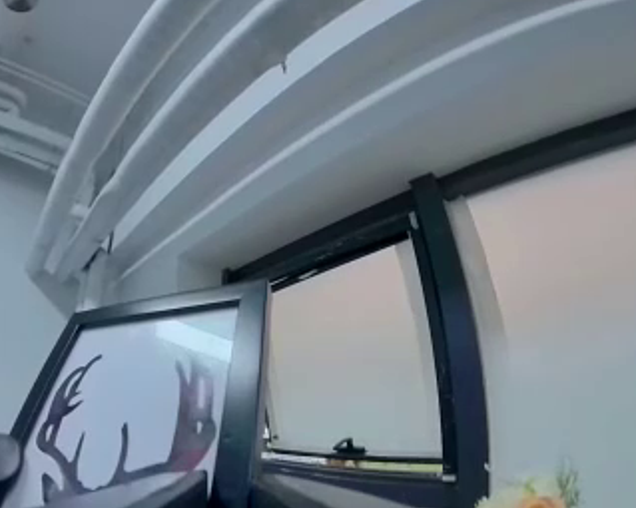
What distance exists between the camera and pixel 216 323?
139 millimetres

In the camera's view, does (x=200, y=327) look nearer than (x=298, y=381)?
Yes

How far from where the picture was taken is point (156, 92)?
1.626m

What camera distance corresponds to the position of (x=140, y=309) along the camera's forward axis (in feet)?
0.500

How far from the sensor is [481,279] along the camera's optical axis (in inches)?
34.89

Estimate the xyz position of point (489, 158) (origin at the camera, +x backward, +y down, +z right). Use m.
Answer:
(-0.937, -0.307, 0.531)

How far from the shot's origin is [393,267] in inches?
42.66

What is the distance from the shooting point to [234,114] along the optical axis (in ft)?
3.078

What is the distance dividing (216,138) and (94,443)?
1.057 meters

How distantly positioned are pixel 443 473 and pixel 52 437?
888 mm

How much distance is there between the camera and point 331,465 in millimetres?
862

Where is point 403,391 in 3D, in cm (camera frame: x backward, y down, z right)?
(-94.6, 44.0, 30.2)

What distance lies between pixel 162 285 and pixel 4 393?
1181 mm

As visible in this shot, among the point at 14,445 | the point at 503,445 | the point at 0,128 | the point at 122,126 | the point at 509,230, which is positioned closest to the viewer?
the point at 14,445

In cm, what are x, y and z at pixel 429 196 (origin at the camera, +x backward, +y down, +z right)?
(-96.8, -18.3, 34.5)

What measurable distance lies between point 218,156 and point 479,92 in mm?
818

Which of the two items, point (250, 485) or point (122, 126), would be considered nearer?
point (250, 485)

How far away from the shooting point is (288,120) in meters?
0.977

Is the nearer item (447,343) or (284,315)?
(447,343)

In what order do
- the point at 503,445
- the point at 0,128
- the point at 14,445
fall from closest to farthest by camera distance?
1. the point at 14,445
2. the point at 503,445
3. the point at 0,128

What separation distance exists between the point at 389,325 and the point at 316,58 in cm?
84.4

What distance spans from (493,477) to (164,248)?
1.509m

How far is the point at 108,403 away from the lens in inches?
4.26
